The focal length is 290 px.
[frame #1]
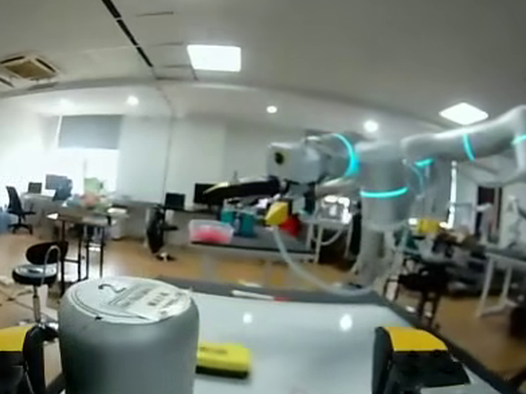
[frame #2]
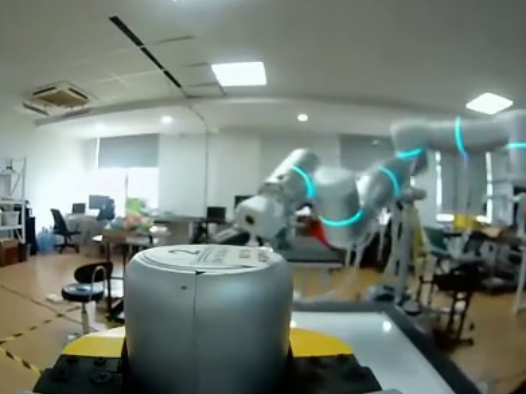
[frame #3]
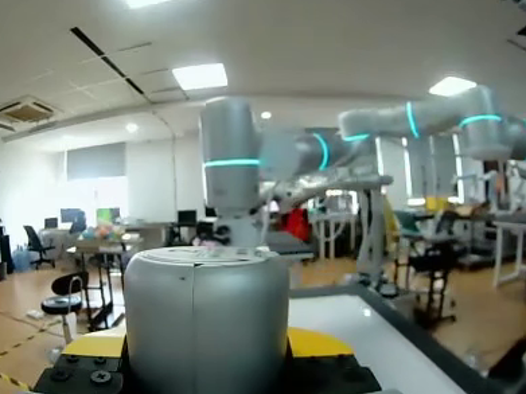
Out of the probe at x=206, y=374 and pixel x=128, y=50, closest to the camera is the probe at x=206, y=374.
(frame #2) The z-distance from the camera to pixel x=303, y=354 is 0.08 m.
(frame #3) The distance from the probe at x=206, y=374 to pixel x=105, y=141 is 5.56 m.
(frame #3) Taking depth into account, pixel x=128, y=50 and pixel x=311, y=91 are 2.60 m apart.
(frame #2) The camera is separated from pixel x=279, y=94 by 3.96 m.
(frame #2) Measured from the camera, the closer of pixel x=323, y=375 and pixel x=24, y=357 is pixel x=323, y=375.
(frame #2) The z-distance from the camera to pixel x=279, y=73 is 3.29 m.
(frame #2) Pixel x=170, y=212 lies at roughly 4.79 m from the camera.
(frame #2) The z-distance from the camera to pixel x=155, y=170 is 4.86 m.
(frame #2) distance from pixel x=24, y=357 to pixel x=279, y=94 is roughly 4.19 m
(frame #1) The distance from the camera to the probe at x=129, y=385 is 0.06 m.
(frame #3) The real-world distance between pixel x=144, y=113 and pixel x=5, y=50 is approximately 2.49 m.
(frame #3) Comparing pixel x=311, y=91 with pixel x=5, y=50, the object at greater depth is pixel x=311, y=91.
